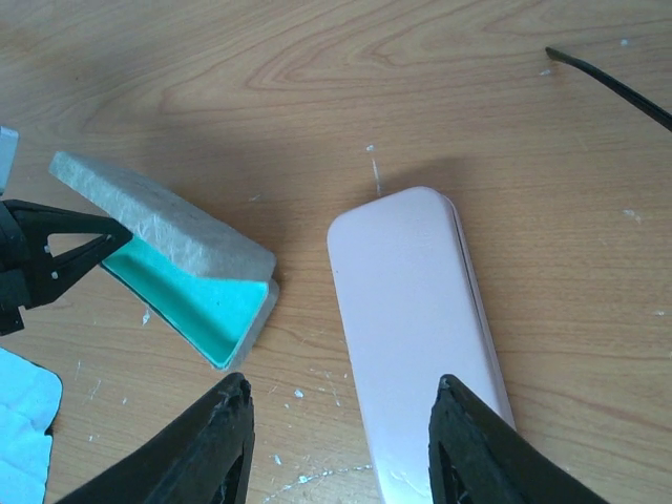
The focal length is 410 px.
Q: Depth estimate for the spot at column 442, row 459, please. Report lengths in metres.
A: The depth is 0.087 m.
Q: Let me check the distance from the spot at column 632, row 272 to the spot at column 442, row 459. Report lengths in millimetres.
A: Approximately 158 mm.
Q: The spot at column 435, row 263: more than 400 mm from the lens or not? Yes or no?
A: no
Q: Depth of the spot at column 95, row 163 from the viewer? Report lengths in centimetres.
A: Depth: 26.8 cm.
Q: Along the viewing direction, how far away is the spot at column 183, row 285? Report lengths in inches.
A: 12.1 in or so.
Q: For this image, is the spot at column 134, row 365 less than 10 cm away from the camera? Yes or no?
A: no
